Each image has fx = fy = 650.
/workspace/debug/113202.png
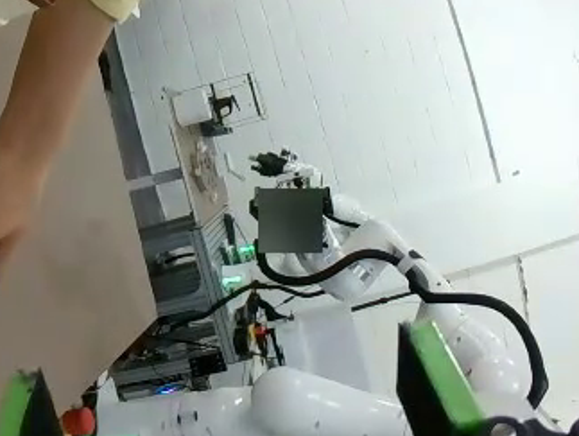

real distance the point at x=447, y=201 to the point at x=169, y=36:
2.43 meters
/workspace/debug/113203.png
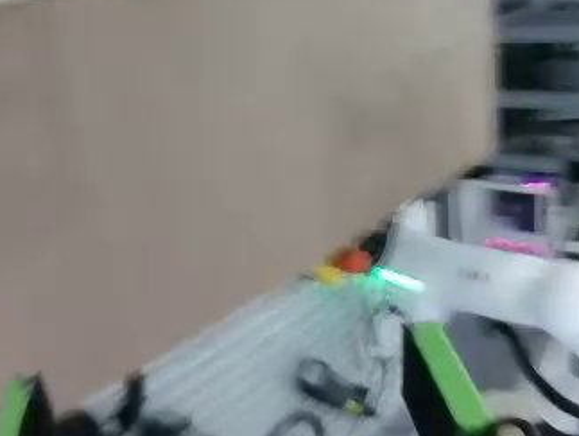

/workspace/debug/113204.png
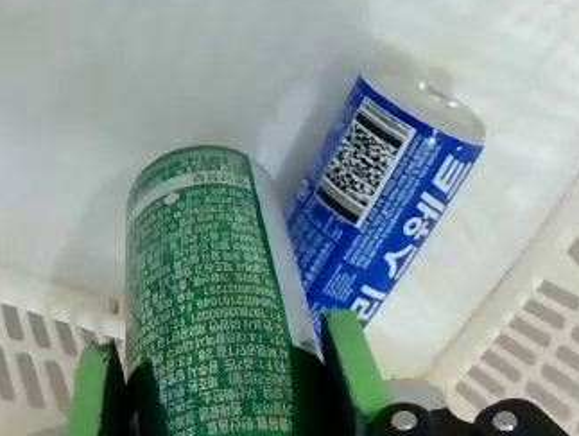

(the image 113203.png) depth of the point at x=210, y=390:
0.86 meters
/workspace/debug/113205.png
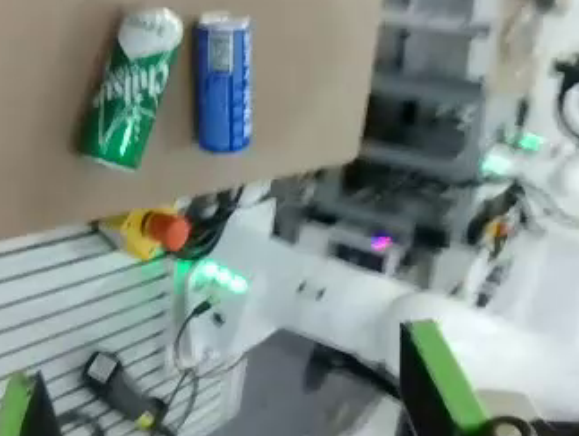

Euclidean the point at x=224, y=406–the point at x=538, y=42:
2.54 meters
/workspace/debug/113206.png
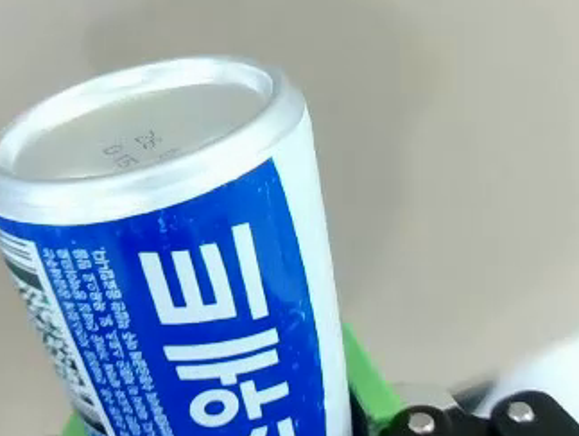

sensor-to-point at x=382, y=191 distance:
0.27 meters
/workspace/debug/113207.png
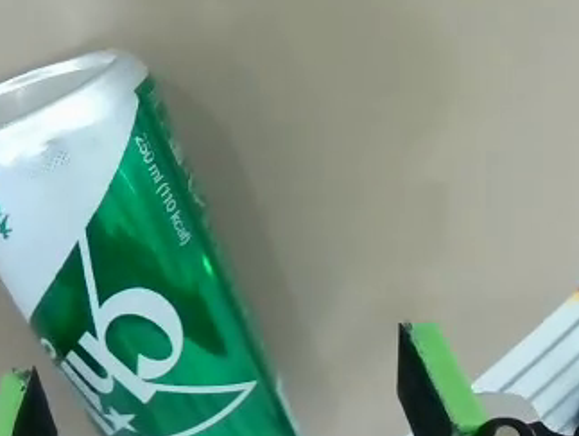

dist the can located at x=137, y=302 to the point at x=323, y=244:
0.08 meters
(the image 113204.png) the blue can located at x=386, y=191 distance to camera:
0.22 meters
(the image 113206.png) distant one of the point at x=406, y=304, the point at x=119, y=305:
The point at x=406, y=304
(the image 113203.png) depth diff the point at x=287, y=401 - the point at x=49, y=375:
0.47 meters
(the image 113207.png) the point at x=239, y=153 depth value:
0.18 meters
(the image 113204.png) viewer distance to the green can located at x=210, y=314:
0.14 meters
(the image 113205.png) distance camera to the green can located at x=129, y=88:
0.49 meters
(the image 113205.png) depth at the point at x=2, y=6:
0.41 meters
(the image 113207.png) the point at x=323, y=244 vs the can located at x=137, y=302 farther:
The point at x=323, y=244
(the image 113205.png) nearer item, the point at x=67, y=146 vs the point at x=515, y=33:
The point at x=67, y=146
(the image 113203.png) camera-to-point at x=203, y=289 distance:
0.65 meters
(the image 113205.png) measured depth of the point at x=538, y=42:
2.94 meters
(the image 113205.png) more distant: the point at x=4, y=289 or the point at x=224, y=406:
The point at x=224, y=406
